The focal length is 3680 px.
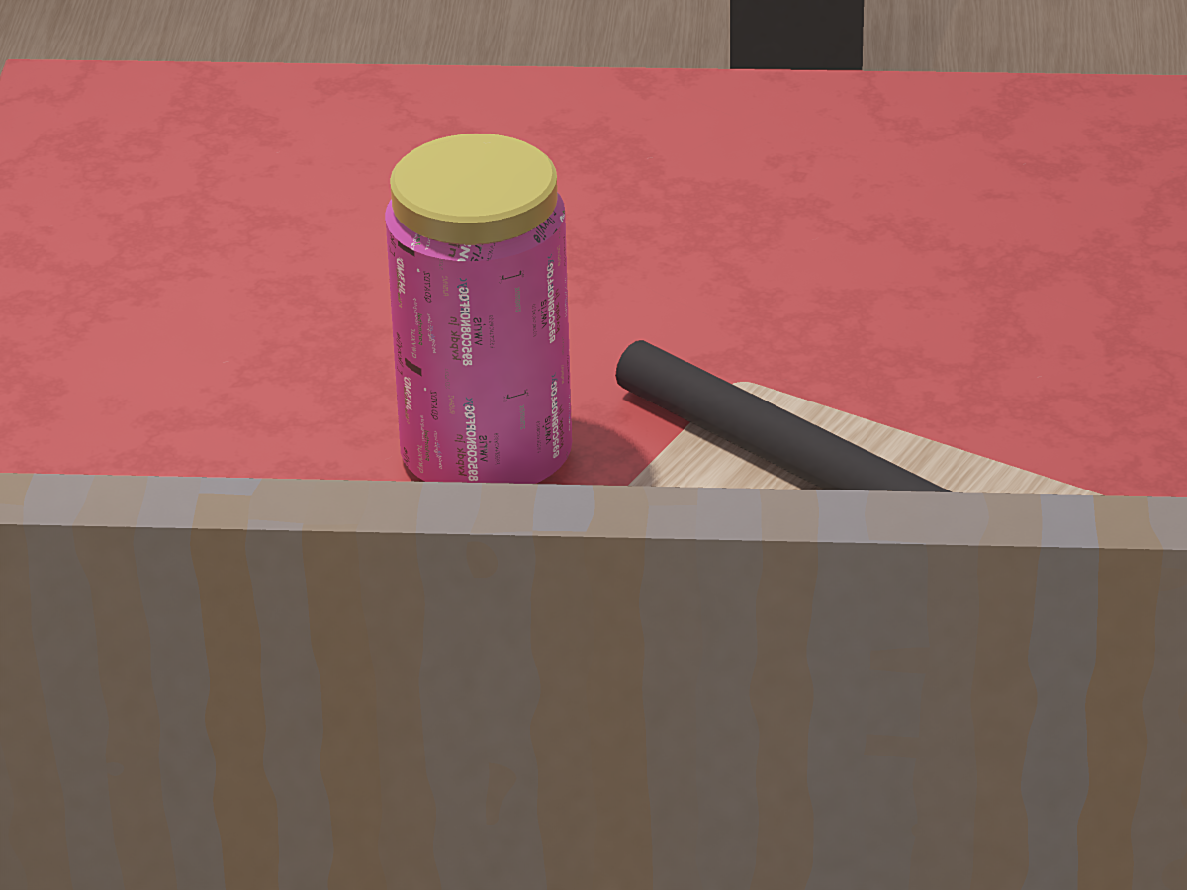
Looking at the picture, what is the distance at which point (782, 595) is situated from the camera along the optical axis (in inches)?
33.34

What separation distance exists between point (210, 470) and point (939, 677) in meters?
0.901

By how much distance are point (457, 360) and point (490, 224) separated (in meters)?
0.071

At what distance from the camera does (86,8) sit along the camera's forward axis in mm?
4030

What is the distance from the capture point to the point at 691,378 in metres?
1.728

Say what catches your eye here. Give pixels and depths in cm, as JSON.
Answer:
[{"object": "jar", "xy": [480, 311], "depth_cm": 163.1}]

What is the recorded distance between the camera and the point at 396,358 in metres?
1.680

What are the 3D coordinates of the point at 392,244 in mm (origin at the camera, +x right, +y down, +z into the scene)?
(-90, -89, 1639)

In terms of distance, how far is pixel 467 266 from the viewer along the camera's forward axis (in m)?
1.617

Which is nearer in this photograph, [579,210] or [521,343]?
[521,343]

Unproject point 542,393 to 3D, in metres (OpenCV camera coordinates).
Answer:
(-0.023, -0.024, 1.671)

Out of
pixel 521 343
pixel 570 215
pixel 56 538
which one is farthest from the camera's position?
pixel 570 215

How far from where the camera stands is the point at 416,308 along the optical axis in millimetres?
1641

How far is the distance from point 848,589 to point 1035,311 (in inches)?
38.86

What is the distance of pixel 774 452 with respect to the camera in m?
1.696

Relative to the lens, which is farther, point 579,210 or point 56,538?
point 579,210

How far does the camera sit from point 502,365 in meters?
1.650

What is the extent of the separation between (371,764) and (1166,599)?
194 millimetres
